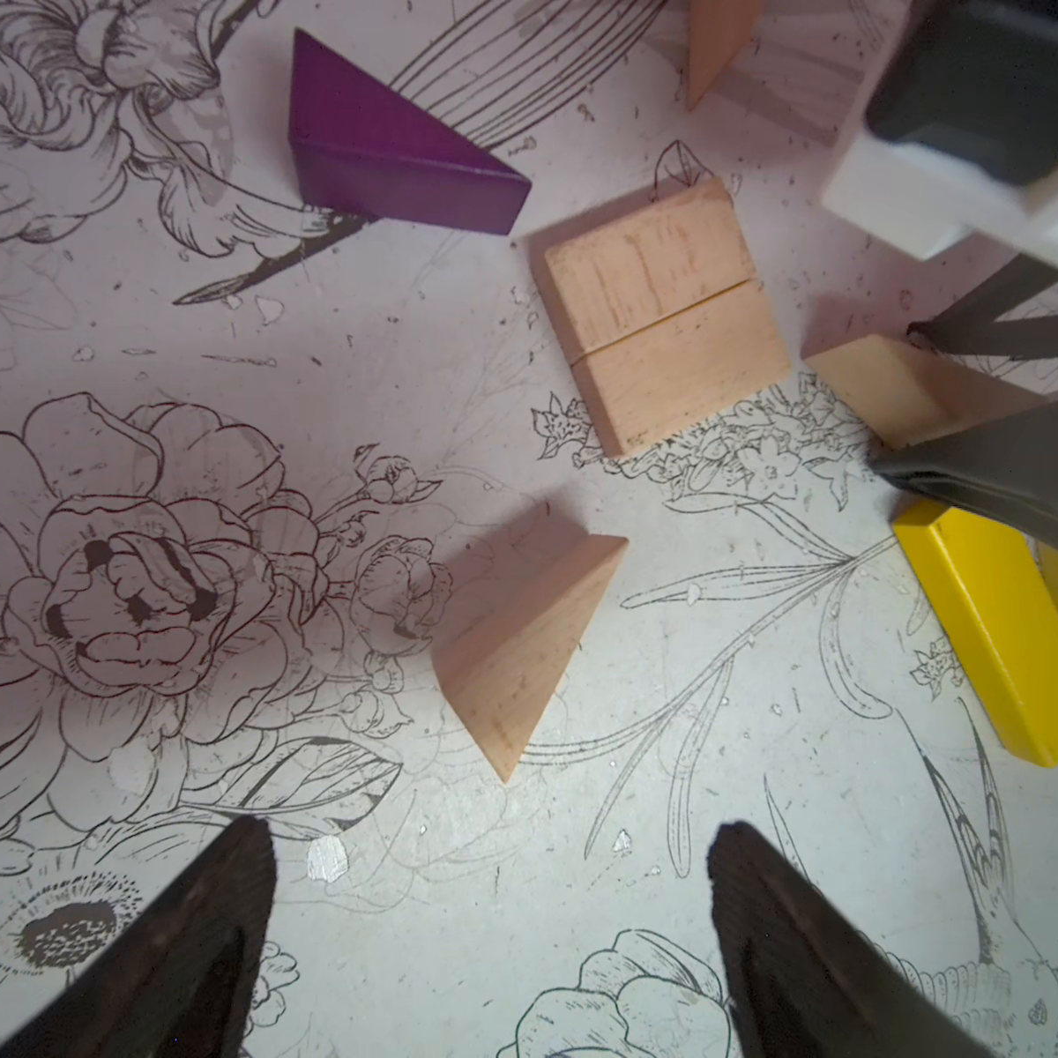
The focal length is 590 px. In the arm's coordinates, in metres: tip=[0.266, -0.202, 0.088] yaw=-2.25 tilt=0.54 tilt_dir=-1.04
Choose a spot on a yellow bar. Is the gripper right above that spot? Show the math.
Yellow bar: pixel (968, 556)
Where the gripper would land: (440, 714)
Error right in the picture ≈ 0.169 m
Error up in the picture ≈ 0.041 m
Picture right, in the arm's axes = (cos(yaw), sin(yaw)) = (cos(-2.25), sin(-2.25)) = (-0.628, -0.778)
Picture up, in the arm's axes = (-sin(yaw), cos(yaw)) = (0.778, -0.628)
Move = error right × picture right + error up × picture up = 0.169 × (-0.628, -0.778) + 0.041 × (0.778, -0.628) = (-0.074, -0.157) m
New position = tip + move = (0.266, -0.202) + (-0.074, -0.157) = (0.192, -0.359) m
Length of the move = √((-0.074)² + (-0.157)²) = 0.174 m
Lined up (within 0.02 m)? 0.174 ≥ 0.02, so no
